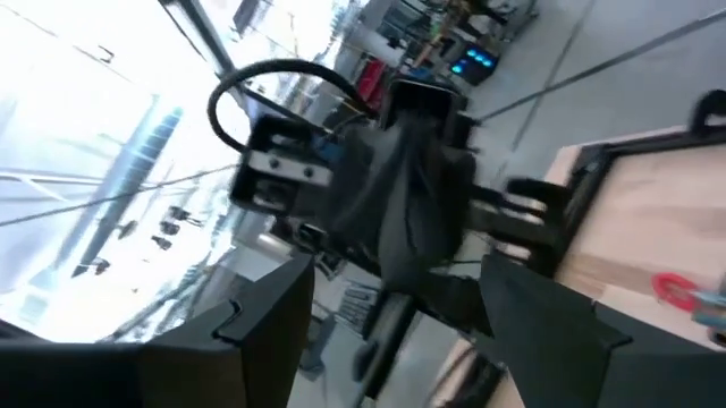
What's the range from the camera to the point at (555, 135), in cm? About 256.6 centimeters
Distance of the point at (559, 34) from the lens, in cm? About 337.6 centimeters
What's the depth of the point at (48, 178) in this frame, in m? About 2.690 meters
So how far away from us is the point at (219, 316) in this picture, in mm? About 66 millimeters
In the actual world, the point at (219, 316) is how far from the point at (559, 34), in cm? About 411.5 centimeters
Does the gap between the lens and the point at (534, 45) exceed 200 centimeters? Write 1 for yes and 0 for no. 1
